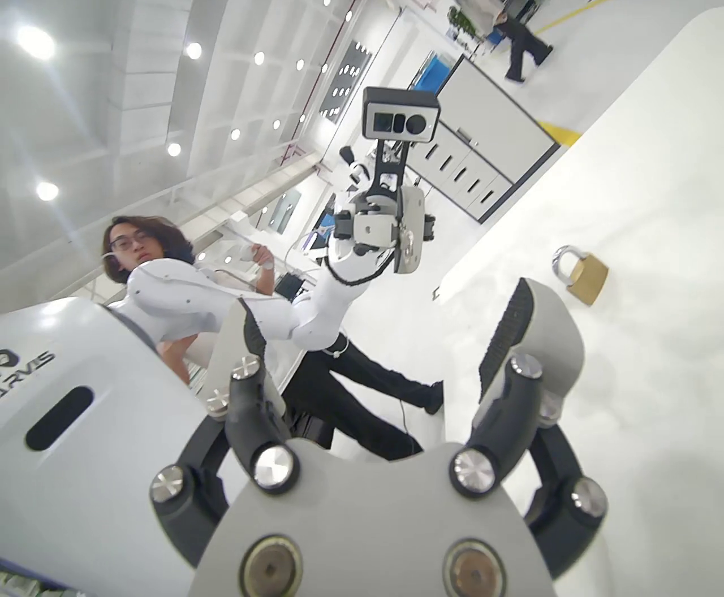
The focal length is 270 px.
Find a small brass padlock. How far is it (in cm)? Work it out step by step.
Pixel: (586, 272)
Edges: (565, 288), (592, 254)
Span in pixels = √((592 - 565)² + (288 - 254)²) = 43 px
Actual span ≈ 4.5 cm
Distance = focal length × actual span / span in pixels = 270 × 4.5 / 43 = 28.3 cm
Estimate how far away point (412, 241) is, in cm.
23.5
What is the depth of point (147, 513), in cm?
24.9
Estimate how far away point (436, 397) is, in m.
1.415
